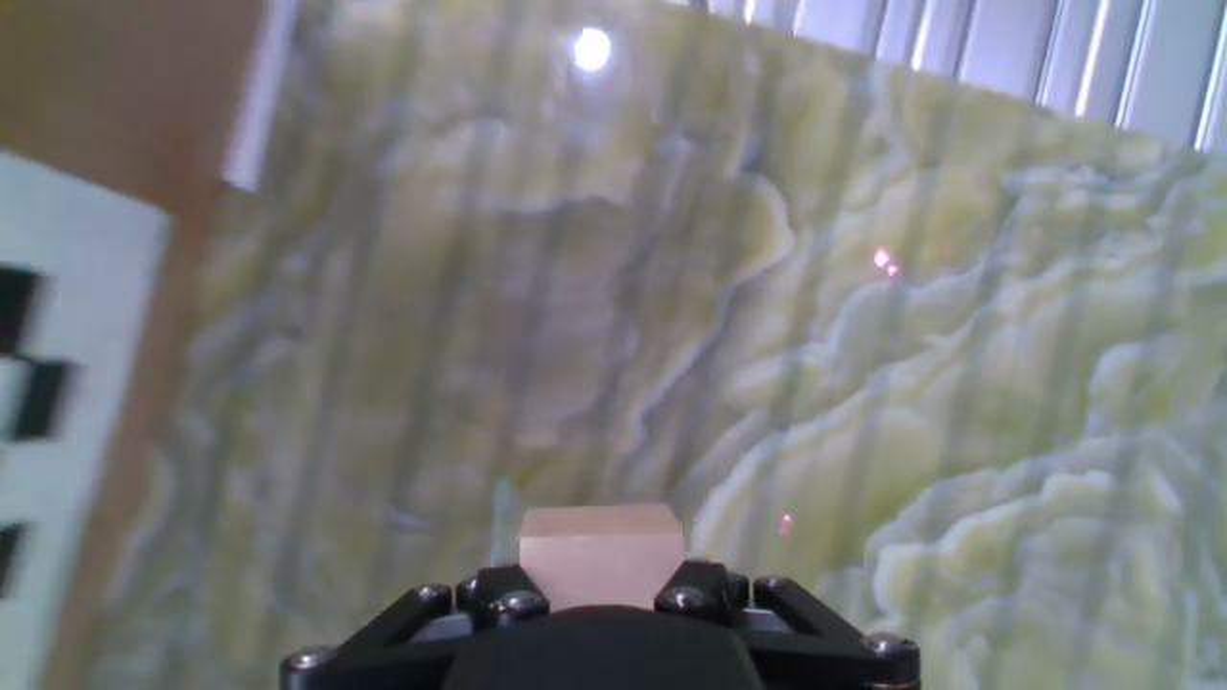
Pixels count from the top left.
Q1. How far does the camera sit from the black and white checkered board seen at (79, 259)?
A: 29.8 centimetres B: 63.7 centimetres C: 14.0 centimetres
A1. A

